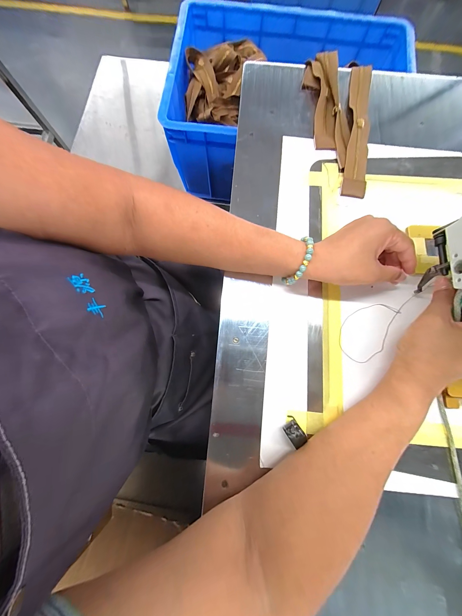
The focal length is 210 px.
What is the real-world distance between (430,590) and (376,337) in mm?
266

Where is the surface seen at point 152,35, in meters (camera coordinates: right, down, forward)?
(-0.531, -1.844, 1.444)

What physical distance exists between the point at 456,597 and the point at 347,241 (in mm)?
389

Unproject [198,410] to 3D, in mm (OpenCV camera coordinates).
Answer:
(-60, 192, 398)

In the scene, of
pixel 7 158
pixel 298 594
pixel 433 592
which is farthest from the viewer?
pixel 433 592

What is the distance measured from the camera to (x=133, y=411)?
19.1 cm

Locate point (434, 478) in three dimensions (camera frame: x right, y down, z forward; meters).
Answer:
(0.229, 0.192, 0.240)

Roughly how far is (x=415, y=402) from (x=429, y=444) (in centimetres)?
9.5

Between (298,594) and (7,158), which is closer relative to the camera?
(7,158)

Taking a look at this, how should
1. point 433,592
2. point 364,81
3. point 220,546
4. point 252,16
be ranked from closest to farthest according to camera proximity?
point 220,546
point 433,592
point 364,81
point 252,16

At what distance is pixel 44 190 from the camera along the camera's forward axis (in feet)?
0.50

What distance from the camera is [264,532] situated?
0.18m

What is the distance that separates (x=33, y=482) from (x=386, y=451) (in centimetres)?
25.5

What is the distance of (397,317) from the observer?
0.904 feet

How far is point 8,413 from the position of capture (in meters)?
0.10

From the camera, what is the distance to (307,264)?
232 millimetres

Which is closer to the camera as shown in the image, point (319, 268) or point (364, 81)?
point (319, 268)

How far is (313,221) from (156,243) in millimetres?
215

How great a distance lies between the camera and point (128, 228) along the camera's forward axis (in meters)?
0.23

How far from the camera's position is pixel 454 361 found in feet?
0.66

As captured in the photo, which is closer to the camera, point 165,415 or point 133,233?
point 133,233

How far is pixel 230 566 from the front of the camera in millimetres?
166

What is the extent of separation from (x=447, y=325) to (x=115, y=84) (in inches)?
44.63
